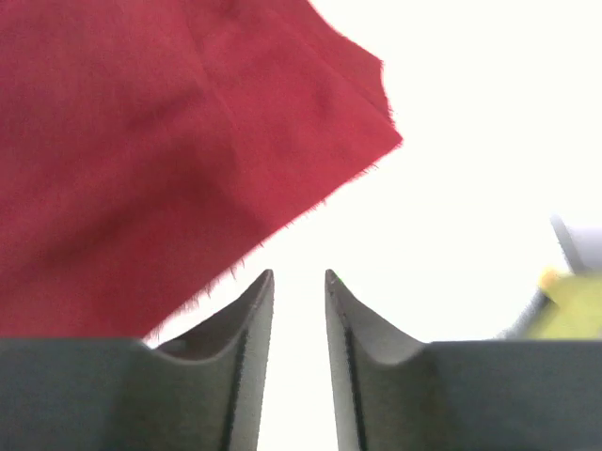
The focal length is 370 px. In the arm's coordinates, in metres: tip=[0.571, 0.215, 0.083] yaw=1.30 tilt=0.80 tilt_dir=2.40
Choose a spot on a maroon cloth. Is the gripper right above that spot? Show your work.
Maroon cloth: at (172, 129)
Going straight down, the gripper lands at: (255, 248)
Offset right in the picture: about -0.040 m
Offset up in the picture: about 0.061 m
Picture right, in the arm's axes = (cos(yaw), sin(yaw)) = (cos(1.30), sin(1.30)) = (0.267, 0.964)
Picture up, in the arm's axes = (-sin(yaw), cos(yaw)) = (-0.964, 0.267)
Move = offset right * picture right + offset up * picture up = -0.040 * (0.267, 0.964) + 0.061 * (-0.964, 0.267) = (-0.069, -0.022) m
Target = tip + move = (0.571, 0.215) + (-0.069, -0.022) = (0.502, 0.193) m
Distance to move = sqrt((-0.069)^2 + (-0.022)^2) = 0.072 m
Lined up (within 0.02 m)? 0.072 >= 0.02, so no
